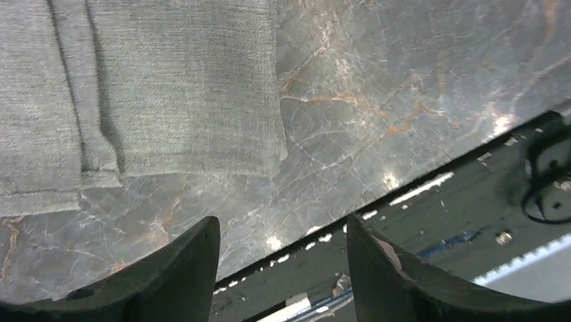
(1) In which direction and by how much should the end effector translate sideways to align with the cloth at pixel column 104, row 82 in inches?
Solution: 3.5 inches to the left
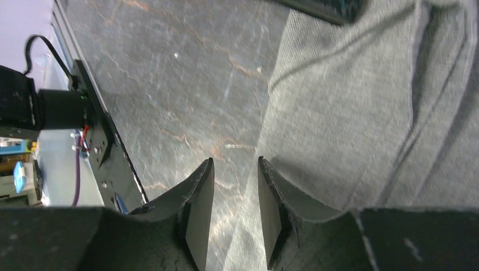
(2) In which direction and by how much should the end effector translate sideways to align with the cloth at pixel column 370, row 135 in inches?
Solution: 2.8 inches to the right
